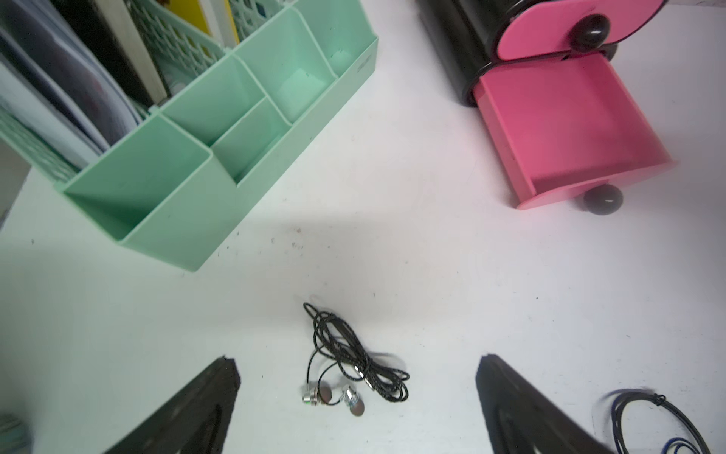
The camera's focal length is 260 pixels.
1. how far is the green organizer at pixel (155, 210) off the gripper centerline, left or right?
left by 13.7 centimeters
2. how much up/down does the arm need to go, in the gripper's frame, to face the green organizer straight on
up by 1.8 centimeters
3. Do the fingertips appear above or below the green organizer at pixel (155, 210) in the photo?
below
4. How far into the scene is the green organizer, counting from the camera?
about 17.1 centimeters
